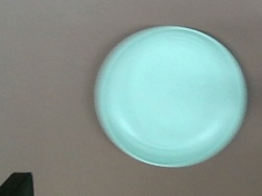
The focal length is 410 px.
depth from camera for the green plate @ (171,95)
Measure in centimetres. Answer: approx. 57.1 centimeters
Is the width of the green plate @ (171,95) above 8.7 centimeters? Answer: yes
